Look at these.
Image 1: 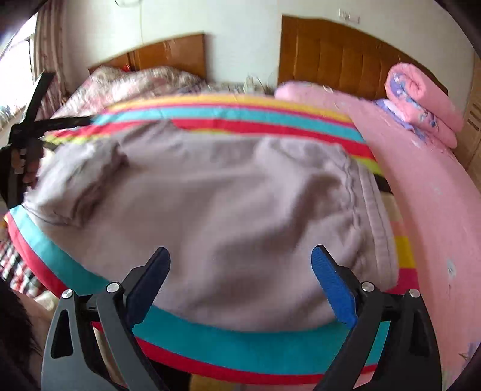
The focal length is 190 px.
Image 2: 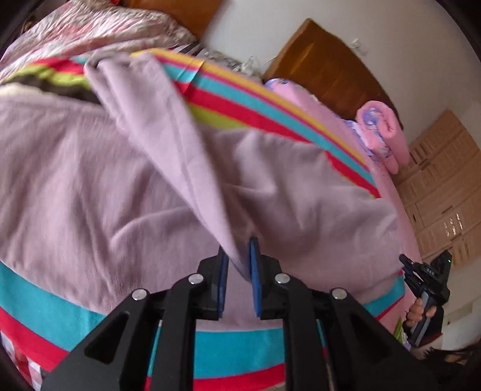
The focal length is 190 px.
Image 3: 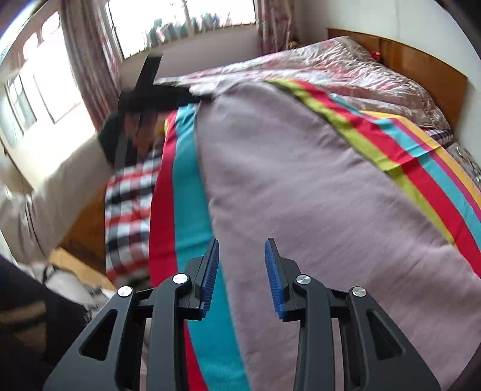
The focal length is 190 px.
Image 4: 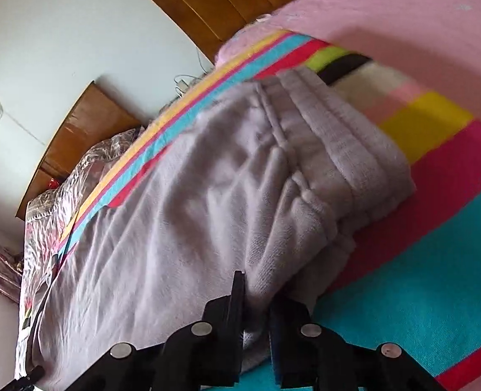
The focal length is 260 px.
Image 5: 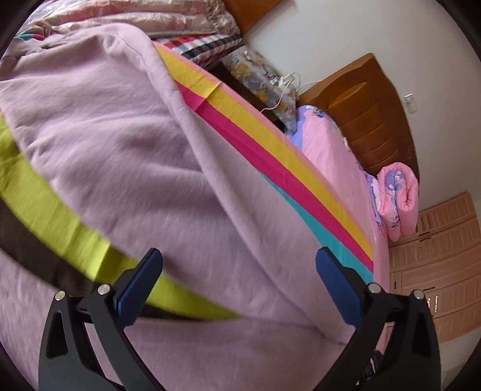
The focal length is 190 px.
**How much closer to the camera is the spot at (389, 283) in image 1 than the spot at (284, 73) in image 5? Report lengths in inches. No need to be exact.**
39 inches

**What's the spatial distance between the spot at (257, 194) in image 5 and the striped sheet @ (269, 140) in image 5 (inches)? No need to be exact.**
5 inches

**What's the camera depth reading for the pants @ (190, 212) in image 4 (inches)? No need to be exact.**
7 inches

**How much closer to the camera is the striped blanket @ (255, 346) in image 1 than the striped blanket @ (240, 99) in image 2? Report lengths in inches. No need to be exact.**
9 inches

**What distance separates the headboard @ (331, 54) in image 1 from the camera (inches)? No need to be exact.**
37 inches

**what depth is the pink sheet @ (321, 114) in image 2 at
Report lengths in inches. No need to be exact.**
41 inches

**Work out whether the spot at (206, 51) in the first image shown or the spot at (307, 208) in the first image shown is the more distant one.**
The spot at (206, 51) in the first image shown

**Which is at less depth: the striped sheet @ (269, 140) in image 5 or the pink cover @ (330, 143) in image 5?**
The striped sheet

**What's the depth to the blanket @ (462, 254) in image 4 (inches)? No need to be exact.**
3 inches

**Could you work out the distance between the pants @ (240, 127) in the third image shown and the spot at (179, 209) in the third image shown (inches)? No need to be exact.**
7 inches

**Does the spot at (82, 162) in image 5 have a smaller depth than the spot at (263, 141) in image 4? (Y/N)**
Y

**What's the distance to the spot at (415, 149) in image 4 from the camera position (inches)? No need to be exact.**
5 inches

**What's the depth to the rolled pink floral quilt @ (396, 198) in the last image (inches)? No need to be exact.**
42 inches

